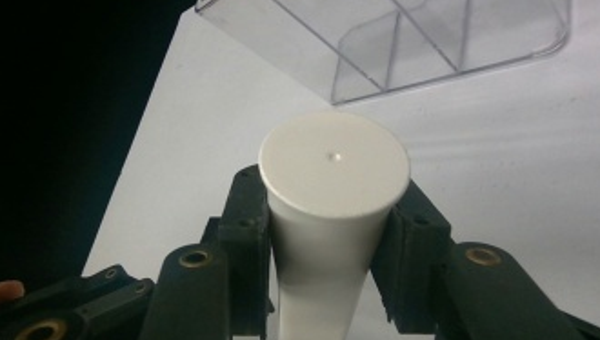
In camera coordinates, the box @ column 406, row 17 has a depth of one hundred fifty-nine millimetres.
From the viewpoint of this photo, the point at column 370, row 100 is two hundred twenty-eight millimetres away.
The Euclidean distance from the box @ column 406, row 17 to the white tube @ column 333, row 168 measures one hundred five millimetres.
